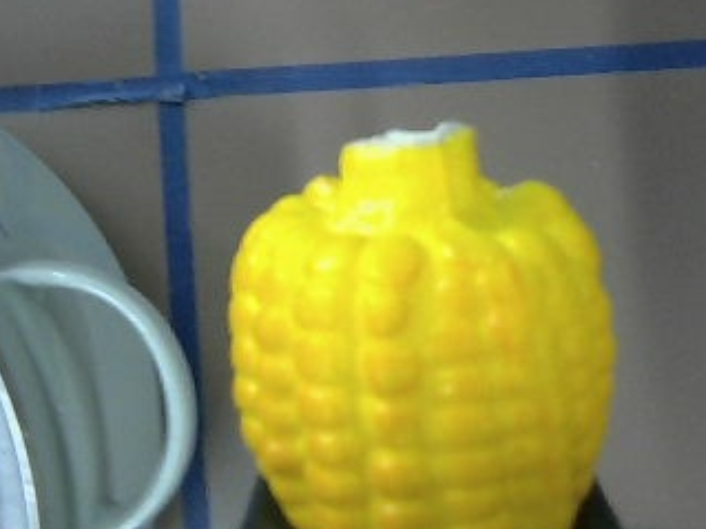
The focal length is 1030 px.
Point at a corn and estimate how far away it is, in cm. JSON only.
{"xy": [421, 313], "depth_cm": 11.1}
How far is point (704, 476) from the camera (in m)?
0.37
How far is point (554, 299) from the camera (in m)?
0.12
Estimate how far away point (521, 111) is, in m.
0.37
